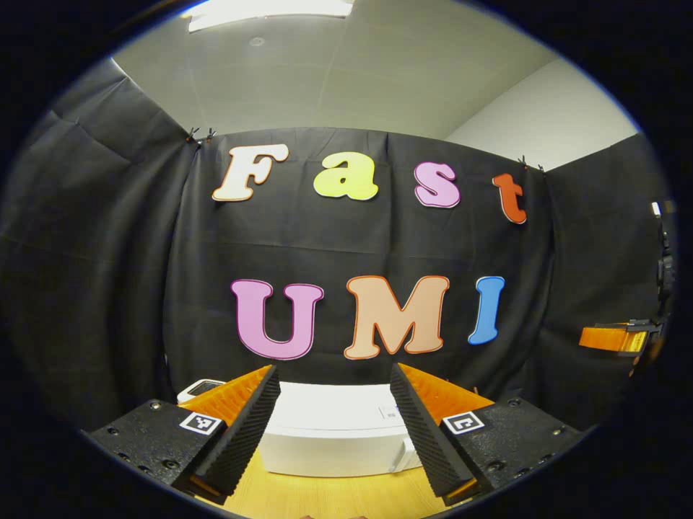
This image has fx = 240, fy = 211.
Between pixel (x=455, y=114) and pixel (x=269, y=186), what's closest to the camera?
=> pixel (x=269, y=186)
For this photo, is pixel (x=444, y=262) or pixel (x=512, y=153) closer to the camera?
=> pixel (x=444, y=262)
Where along the depth axis is pixel (x=170, y=397), counting from the camera?
=> 54.5 cm
Which of pixel (x=390, y=240) or pixel (x=324, y=391) is the shorter distance from the camera?
=> pixel (x=324, y=391)
how far is pixel (x=512, y=153) from pixel (x=324, y=391) in real life
=> 174.3 cm
Next, the distance between pixel (x=455, y=114) and pixel (x=390, y=240).
=> 199.6 cm
